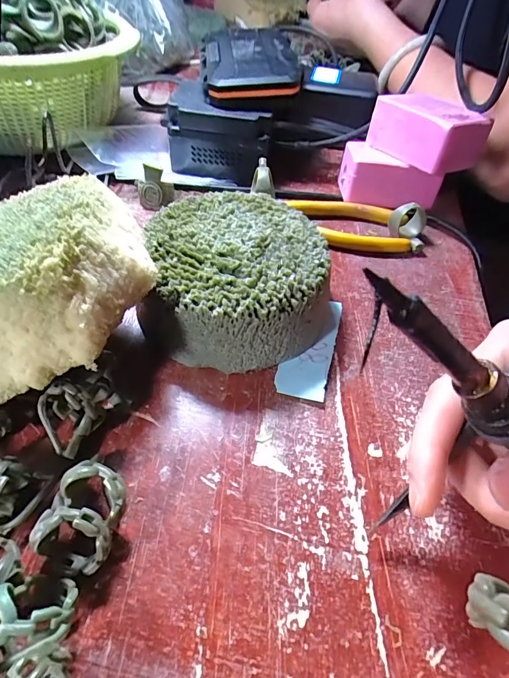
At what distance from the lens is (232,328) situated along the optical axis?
18.6 cm

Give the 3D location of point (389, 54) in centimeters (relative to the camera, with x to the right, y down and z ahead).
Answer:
(12.8, -27.1, 37.8)

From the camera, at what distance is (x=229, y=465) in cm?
17.6

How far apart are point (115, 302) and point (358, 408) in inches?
4.94

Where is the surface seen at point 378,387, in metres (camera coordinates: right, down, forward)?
(0.065, 0.025, 0.207)

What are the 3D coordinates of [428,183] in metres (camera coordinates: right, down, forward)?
(0.127, -0.113, 0.288)

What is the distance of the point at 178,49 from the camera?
45.3cm

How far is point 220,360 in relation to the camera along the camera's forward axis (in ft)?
0.655

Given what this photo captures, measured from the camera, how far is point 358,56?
45.0cm

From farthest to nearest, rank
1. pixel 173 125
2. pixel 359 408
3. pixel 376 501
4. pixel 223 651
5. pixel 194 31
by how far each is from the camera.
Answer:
pixel 194 31, pixel 173 125, pixel 359 408, pixel 376 501, pixel 223 651

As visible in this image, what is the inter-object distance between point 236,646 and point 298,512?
5.1cm

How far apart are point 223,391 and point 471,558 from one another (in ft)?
0.413

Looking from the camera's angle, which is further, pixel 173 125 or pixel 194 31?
pixel 194 31

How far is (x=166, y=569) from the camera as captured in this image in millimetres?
149

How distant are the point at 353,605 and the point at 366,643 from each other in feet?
0.037

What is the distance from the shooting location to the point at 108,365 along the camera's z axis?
18.6 centimetres

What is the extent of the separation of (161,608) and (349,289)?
19.4 centimetres

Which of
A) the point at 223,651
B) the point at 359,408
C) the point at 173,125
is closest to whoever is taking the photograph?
the point at 223,651

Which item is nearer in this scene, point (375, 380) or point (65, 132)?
point (375, 380)

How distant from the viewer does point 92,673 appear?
129 millimetres

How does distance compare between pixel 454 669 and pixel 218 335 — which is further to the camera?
pixel 218 335

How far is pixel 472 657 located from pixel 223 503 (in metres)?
0.101

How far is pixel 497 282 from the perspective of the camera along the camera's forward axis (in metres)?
0.558
